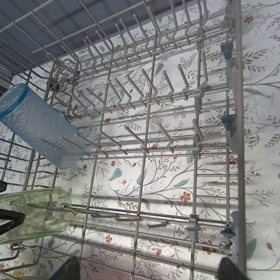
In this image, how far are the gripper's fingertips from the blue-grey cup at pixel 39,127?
around 28.9 cm
